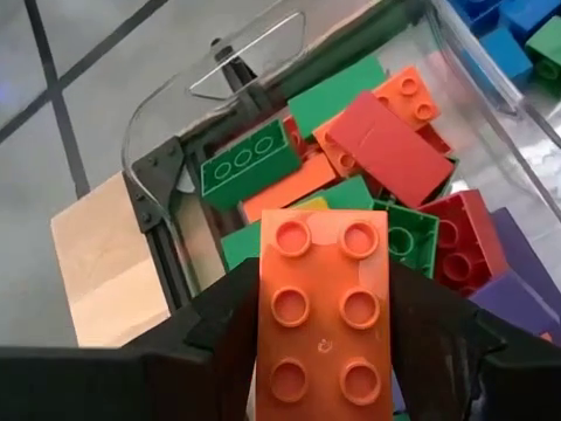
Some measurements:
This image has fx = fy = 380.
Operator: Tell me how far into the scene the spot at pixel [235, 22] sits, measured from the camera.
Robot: I'd say 1444 millimetres.
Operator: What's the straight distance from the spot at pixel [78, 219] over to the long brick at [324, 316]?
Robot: Roughly 346 millimetres.
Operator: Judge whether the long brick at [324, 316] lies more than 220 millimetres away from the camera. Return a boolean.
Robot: False
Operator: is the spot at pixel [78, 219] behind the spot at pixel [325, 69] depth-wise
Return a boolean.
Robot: True
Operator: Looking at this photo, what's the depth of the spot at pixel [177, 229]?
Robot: About 304 millimetres from the camera.
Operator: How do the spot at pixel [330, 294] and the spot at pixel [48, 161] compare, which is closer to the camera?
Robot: The spot at pixel [330, 294].
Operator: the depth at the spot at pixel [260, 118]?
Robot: Roughly 281 millimetres from the viewpoint.
